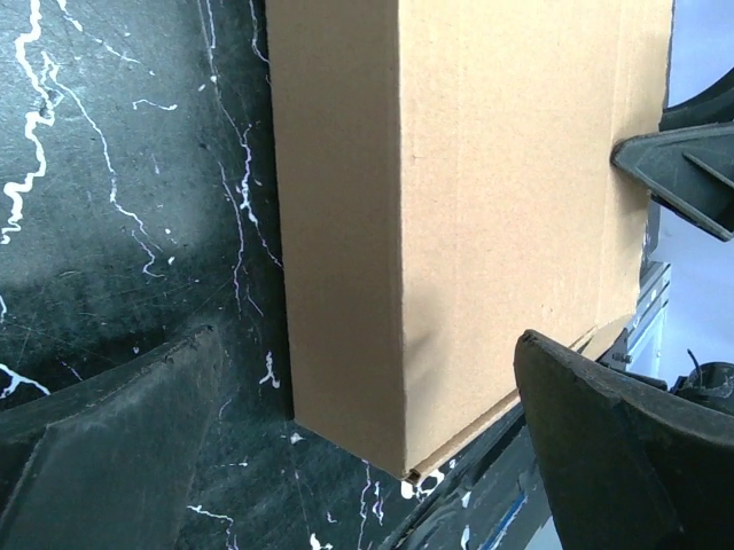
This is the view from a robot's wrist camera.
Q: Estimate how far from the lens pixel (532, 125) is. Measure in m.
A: 0.195 m.
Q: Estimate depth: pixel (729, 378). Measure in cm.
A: 41.5 cm.
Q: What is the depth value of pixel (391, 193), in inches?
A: 5.7 in.
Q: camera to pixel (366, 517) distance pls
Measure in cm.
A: 25.2 cm.
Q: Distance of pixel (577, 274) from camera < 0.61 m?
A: Yes.
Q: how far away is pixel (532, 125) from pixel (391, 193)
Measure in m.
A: 0.084 m.
